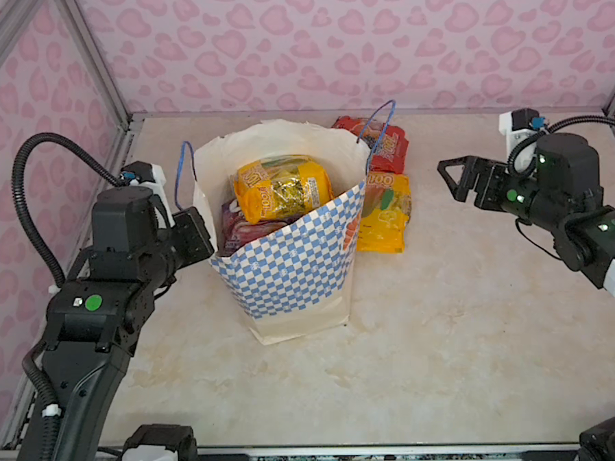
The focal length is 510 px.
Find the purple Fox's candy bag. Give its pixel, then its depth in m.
(236, 231), 0.869 m
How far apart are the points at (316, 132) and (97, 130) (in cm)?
59.1
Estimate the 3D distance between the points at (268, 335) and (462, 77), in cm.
71.1
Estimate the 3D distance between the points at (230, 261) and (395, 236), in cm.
37.4
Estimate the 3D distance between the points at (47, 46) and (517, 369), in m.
1.026
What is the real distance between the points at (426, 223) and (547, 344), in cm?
30.9
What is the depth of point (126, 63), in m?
1.145
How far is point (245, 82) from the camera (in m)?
1.196
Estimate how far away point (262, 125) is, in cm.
84.9
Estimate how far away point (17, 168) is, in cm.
48.9
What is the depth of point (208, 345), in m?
0.883
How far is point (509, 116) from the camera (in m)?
0.717
